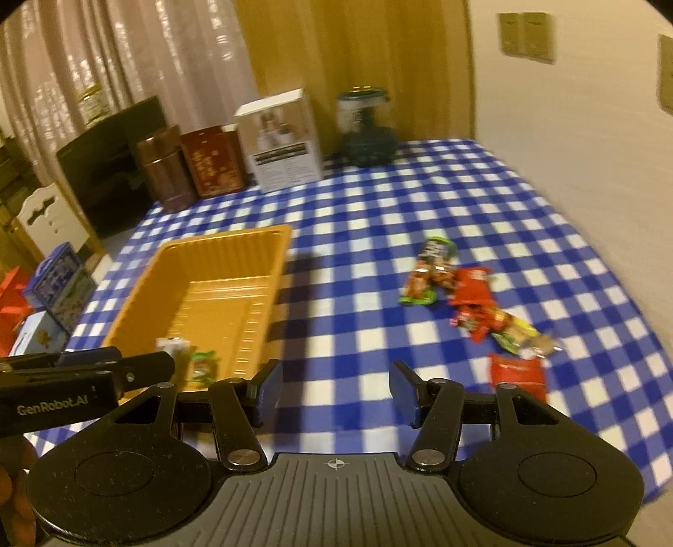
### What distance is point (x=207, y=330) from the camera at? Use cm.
It's roughly 38.5 cm from the lens.

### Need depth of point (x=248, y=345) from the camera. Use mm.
Close to 357 mm.

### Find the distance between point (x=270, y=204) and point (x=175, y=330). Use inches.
Around 12.6 in.

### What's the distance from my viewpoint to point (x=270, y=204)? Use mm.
599 mm from the camera.

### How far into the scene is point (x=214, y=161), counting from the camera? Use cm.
61.5 cm, roughly.

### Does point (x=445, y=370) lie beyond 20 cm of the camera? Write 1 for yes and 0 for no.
1

